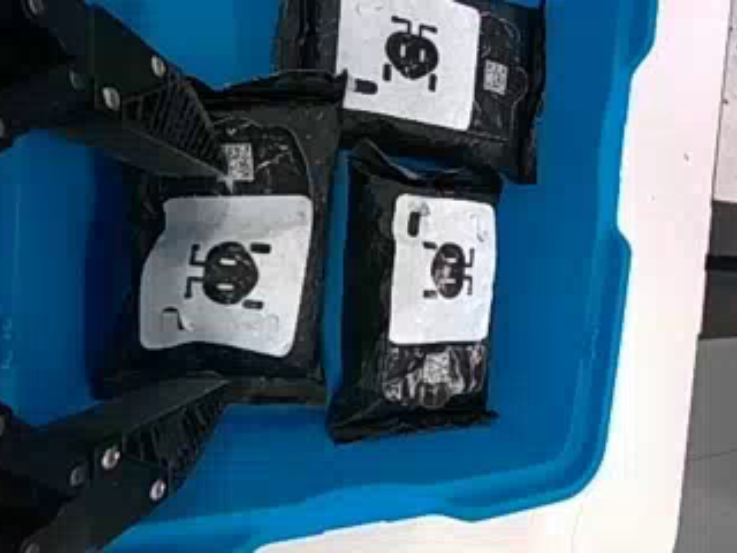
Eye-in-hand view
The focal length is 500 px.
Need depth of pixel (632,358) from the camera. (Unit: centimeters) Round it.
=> 33 cm
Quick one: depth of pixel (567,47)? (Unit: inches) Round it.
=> 9 in
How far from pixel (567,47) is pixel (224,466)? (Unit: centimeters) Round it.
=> 24 cm
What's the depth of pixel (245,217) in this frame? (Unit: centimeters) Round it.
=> 18 cm
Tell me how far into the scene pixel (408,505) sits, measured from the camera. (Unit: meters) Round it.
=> 0.19 m
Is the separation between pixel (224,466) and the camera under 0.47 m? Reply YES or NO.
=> YES
